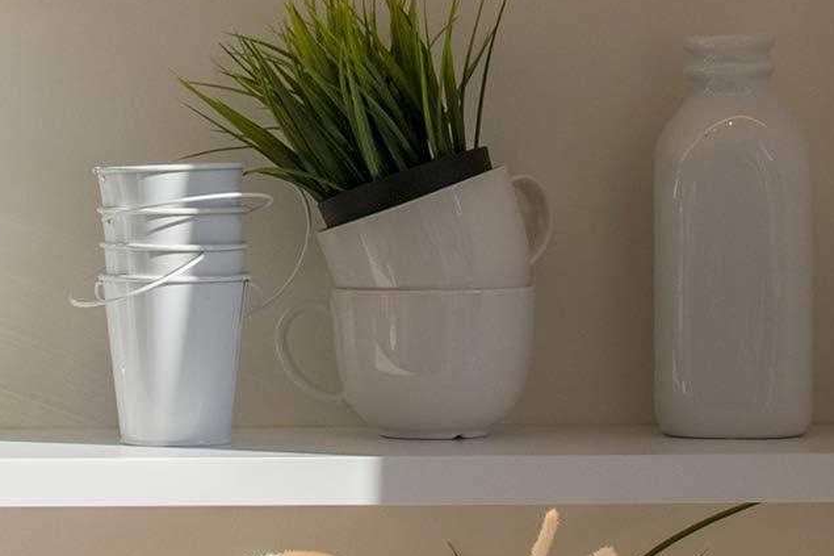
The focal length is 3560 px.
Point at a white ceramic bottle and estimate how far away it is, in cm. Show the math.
Pixel: (732, 253)
Edges: (732, 36), (732, 438)
Size in the image = 438 - 36 = 402 px
Physical size: about 21.4 cm
Depth = focal length * physical size / size in the image = 3560 * 21.4 / 402 = 189.5 cm
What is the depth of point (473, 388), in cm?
187.7
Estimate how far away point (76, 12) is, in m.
1.97
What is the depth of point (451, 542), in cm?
199.7
